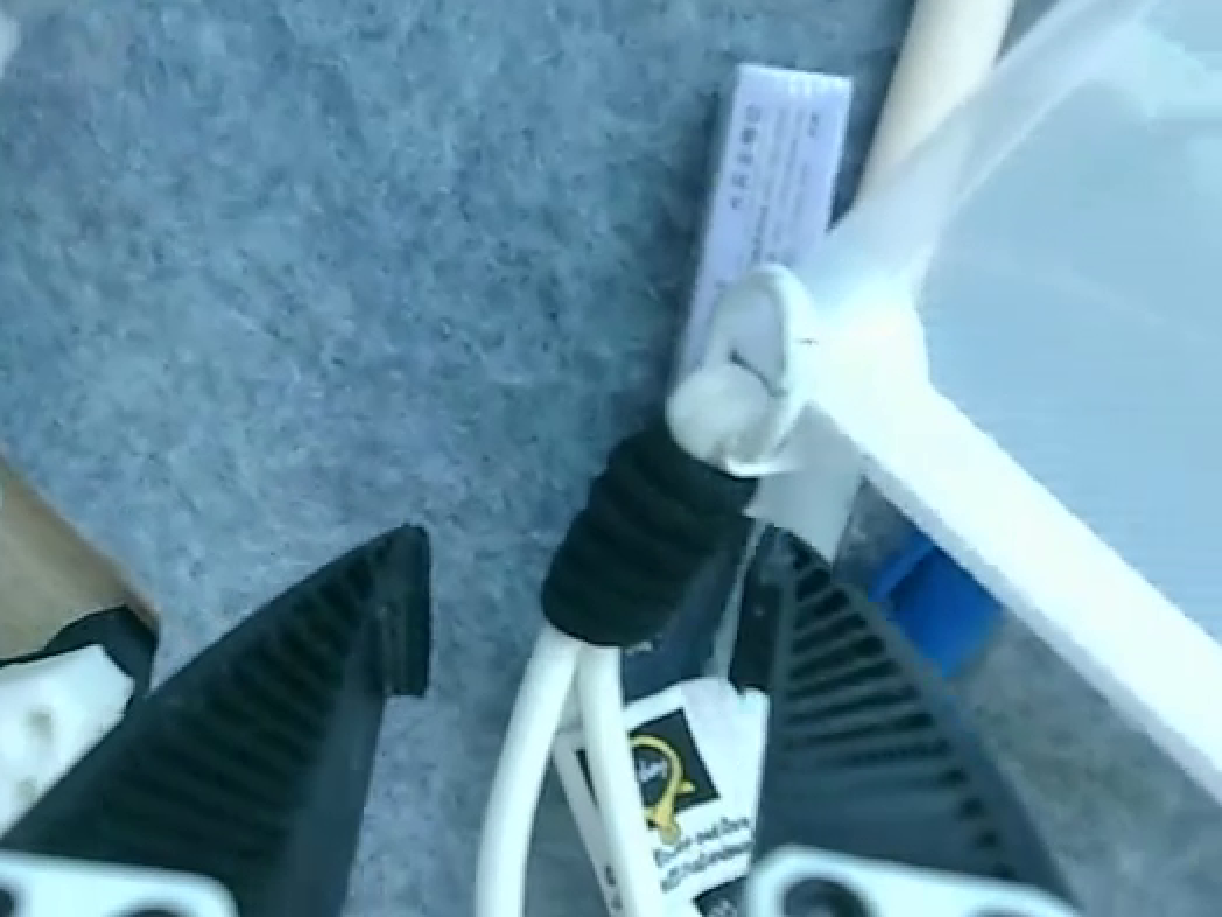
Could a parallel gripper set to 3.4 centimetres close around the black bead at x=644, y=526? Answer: Yes.
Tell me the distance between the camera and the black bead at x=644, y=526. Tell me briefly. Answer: Around 12.8 centimetres.
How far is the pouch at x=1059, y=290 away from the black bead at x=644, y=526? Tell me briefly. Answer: approx 7.1 centimetres
